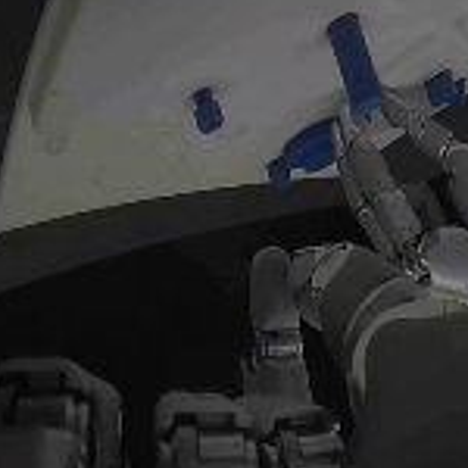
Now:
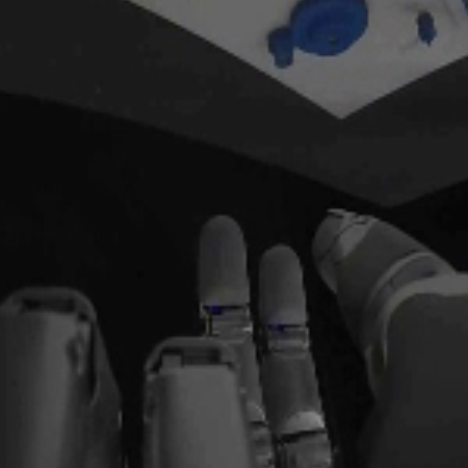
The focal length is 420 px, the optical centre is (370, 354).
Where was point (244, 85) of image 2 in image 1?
[253, 191]
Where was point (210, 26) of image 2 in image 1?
[216, 182]
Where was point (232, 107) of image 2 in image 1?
[246, 204]
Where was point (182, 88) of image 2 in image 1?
[201, 213]
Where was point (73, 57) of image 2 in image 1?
[107, 236]
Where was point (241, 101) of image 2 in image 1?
[253, 198]
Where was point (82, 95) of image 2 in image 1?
[119, 248]
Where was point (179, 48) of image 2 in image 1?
[193, 197]
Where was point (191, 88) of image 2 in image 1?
[209, 210]
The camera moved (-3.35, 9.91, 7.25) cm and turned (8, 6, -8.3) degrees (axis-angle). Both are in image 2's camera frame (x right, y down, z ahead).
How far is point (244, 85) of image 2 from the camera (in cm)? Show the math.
Same point in image 1: (253, 191)
Lens distortion: too large to triangulate
Estimated depth ≈ 34.3 cm
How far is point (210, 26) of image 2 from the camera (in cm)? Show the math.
Same point in image 1: (216, 182)
Lens distortion: too large to triangulate
Estimated depth ≈ 25.5 cm
